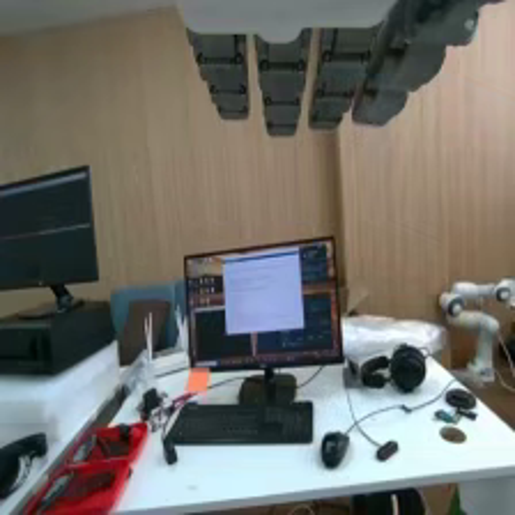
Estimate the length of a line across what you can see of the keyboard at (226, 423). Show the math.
Real span ≈ 42.1 cm
Opposite edges: (173, 425), (311, 422)
Span in the image = √((311 - 173)² + (425 - 422)²) = 138 px
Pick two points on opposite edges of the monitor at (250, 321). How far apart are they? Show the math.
Real span ≈ 51.5 cm
Opposite edges: (190, 325), (339, 316)
Span in the image = √((339 - 190)² + (325 - 316)²) = 149 px
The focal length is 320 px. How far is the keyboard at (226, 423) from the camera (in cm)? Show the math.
Distance from the camera = focal length × real span / span in the image = 320 × 42.1 / 138 = 97.6 cm
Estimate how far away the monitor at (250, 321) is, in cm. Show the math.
Distance from the camera = focal length × real span / span in the image = 320 × 51.5 / 149 = 110.6 cm
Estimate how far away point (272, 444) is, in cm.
86.1
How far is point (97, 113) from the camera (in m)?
2.817
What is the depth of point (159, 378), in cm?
130.8
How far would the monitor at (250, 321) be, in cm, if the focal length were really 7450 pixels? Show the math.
Distance from the camera = focal length × real span / span in the image = 7450 × 51.5 / 149 = 2575.0 cm
